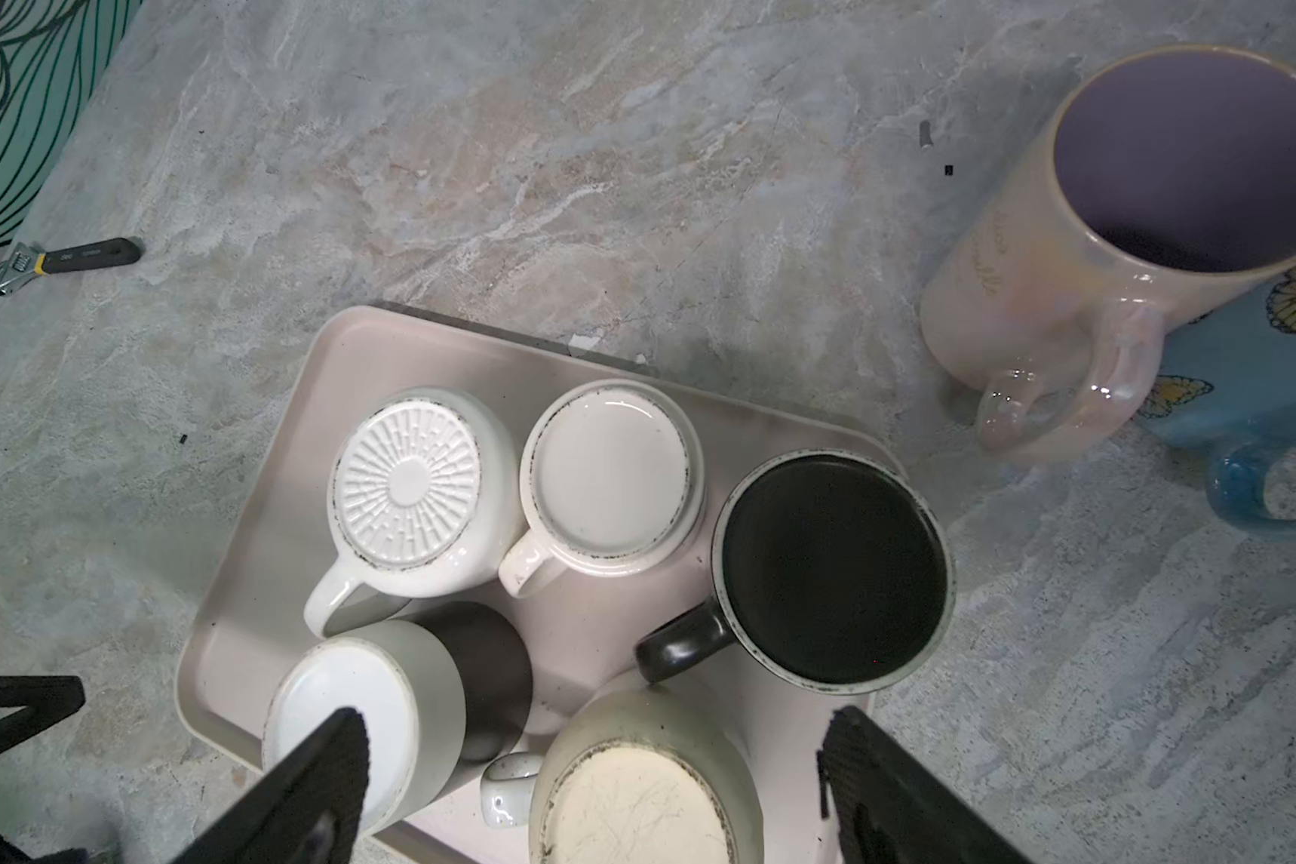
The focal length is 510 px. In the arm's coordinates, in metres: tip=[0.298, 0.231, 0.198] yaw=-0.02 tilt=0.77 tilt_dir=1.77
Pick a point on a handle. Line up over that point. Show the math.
Handle: at (695, 633)
Spot straight below the gripper: (645, 663)
Gap right in the picture: about 0.020 m
Gap up in the picture: about 0.011 m
Picture right, in the arm's axes = (cos(yaw), sin(yaw)) = (cos(-0.02), sin(-0.02)) = (1.000, -0.020)
Picture up, in the arm's axes = (-sin(yaw), cos(yaw)) = (0.020, 1.000)
Move = gap right * picture right + gap up * picture up = 0.020 * (1.000, -0.020) + 0.011 * (0.020, 1.000) = (0.020, 0.011) m
Target = tip + move = (0.298, 0.231) + (0.020, 0.011) = (0.318, 0.242) m
Distance to move = sqrt(0.020^2 + 0.011^2) = 0.023 m
Already lined up (within 0.02 m)? 0.023 >= 0.02, so no
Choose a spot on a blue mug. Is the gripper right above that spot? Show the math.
Blue mug: at (1193, 419)
Spot straight below the gripper: (645, 663)
Gap right in the picture: about 0.242 m
Gap up in the picture: about 0.094 m
Picture right, in the arm's axes = (cos(yaw), sin(yaw)) = (cos(-0.02), sin(-0.02)) = (1.000, -0.020)
Picture up, in the arm's axes = (-sin(yaw), cos(yaw)) = (0.020, 1.000)
Move = gap right * picture right + gap up * picture up = 0.242 * (1.000, -0.020) + 0.094 * (0.020, 1.000) = (0.244, 0.089) m
Target = tip + move = (0.298, 0.231) + (0.244, 0.089) = (0.542, 0.320) m
Distance to move = sqrt(0.244^2 + 0.089^2) = 0.260 m
Lined up (within 0.02 m)? 0.260 >= 0.02, so no
